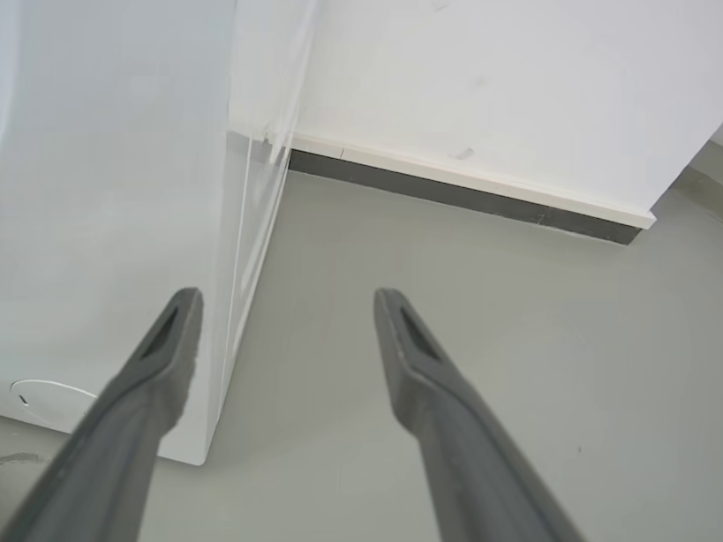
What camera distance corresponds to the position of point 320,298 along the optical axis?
63.4cm

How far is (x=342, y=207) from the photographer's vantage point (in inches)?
31.71

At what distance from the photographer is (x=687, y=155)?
32.01 inches

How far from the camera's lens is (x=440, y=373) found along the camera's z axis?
86 millimetres

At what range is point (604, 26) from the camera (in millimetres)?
683

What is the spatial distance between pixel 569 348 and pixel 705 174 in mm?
769

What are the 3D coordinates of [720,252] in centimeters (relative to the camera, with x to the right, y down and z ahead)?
(73.7, -3.9, 102.1)

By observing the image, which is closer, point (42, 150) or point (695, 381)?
point (42, 150)

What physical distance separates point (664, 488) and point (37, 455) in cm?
69.7

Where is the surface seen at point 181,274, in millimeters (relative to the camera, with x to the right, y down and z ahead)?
(-92, 2, 211)

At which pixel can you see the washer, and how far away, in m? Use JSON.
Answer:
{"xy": [71, 184], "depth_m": 0.173}

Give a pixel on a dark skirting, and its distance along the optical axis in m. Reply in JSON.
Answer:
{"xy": [468, 197], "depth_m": 0.877}

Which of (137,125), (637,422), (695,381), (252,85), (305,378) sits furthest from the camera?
(695,381)

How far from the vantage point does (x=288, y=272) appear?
65.6 cm

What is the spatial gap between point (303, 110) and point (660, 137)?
589 mm

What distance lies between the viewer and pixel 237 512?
40.4cm

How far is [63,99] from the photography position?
146mm

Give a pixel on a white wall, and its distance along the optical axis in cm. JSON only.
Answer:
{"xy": [511, 70], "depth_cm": 72.4}

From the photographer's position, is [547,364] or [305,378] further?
[547,364]

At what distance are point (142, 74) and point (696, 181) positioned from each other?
1.352 meters
